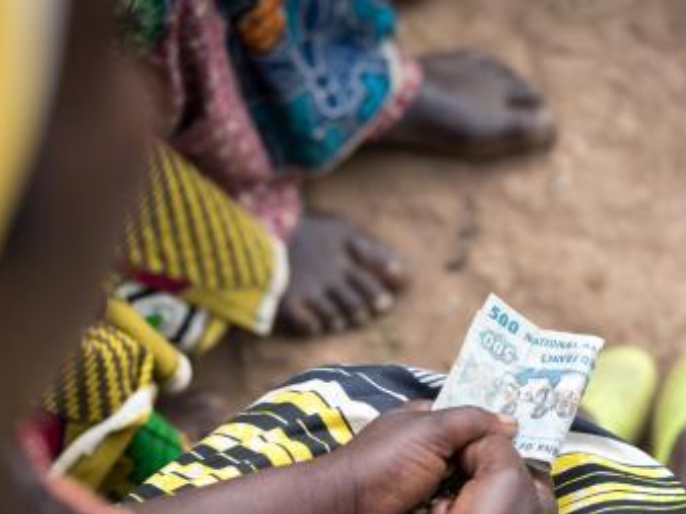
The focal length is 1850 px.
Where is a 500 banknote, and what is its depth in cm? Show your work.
Pixel: (523, 377)
Edges: (470, 326), (571, 423)
Apparent size = √((571 - 470)² + (423 - 326)²) = 140 px
Real size ≈ 10.1 cm
Distance = focal length × real size / apparent size = 1850 × 10.1 / 140 = 133.5 cm
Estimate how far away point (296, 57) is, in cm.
171.8
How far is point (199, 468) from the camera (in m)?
1.272
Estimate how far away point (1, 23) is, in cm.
81.7
